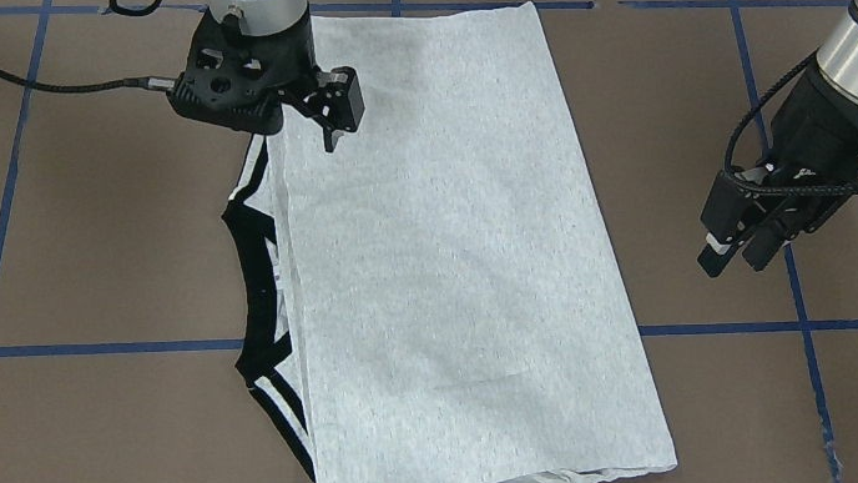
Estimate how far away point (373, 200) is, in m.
0.886
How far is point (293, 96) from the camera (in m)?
0.736
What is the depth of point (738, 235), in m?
0.650
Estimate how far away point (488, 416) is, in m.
0.776
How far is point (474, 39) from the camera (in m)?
0.968
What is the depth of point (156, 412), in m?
0.795
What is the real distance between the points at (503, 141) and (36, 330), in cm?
49.9
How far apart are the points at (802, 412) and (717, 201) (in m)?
0.304
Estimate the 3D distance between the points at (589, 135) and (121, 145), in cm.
50.1
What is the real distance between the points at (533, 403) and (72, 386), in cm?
43.0
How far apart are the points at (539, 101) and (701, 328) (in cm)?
29.7
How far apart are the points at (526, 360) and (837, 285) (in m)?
0.335
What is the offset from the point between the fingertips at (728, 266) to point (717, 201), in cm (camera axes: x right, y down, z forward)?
-3.1, -5.1, -7.3
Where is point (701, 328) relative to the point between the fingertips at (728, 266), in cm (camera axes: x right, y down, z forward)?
1.8, 6.9, 14.6
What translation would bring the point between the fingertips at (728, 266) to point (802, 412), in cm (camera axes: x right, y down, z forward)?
10.6, 14.5, 11.5
